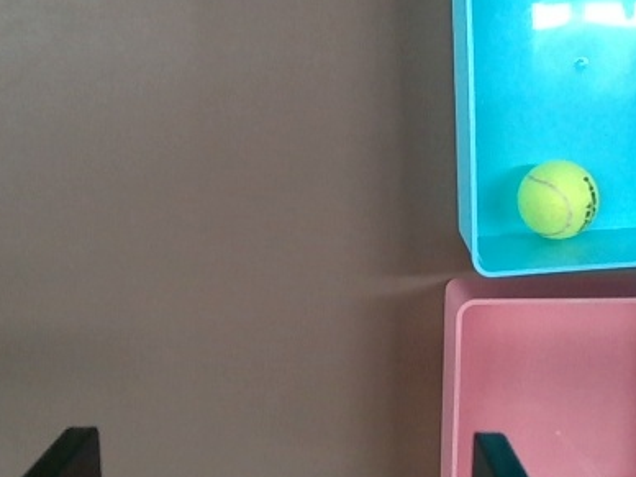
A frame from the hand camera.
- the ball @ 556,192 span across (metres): 0.063
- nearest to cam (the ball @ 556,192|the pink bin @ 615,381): ball
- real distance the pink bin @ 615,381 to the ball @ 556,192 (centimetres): 21.1
